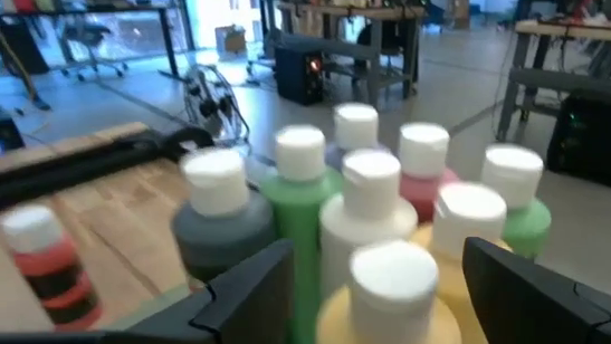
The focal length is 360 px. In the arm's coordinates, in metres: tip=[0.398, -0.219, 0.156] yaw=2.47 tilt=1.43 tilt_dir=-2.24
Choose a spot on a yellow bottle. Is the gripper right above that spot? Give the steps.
Yellow bottle: pixel (388, 321)
Where the gripper would land: (387, 264)
Offset right in the image ≈ -0.001 m
Offset up in the image ≈ -0.012 m
Image right, in the arm's axes = (cos(yaw), sin(yaw)) = (cos(2.47), sin(2.47)) = (-0.783, 0.622)
Image up, in the arm's axes = (-sin(yaw), cos(yaw)) = (-0.622, -0.783)
Move = offset right · image right + offset up · image up = -0.001 · (-0.783, 0.622) + (-0.012) · (-0.622, -0.783) = (0.008, 0.009) m
New position = tip + move = (0.398, -0.219) + (0.008, 0.009) = (0.406, -0.210) m
Length of the move = √(0.008² + 0.009²) = 0.012 m
Lined up (within 0.02 m)? 0.012 < 0.02, so yes
